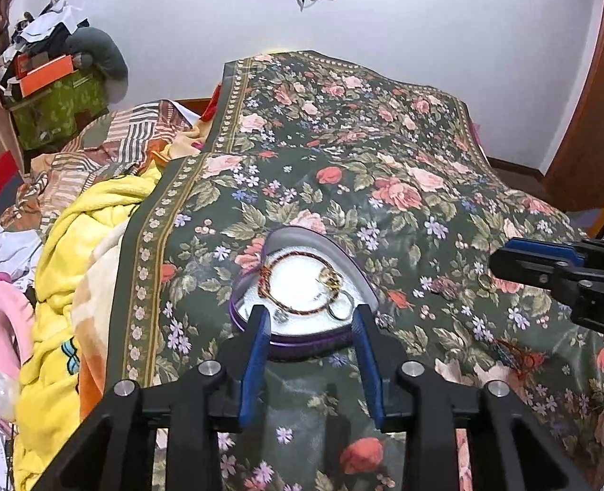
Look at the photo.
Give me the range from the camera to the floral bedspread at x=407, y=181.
~32.8 cm.
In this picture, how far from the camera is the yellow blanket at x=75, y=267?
~28.1 cm.
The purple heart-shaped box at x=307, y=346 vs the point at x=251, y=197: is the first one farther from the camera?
Nope.
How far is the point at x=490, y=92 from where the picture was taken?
~136.9 cm.
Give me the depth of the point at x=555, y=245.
~13.3 cm.
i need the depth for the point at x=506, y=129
~156.2 cm.
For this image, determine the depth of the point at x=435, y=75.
~132.9 cm.
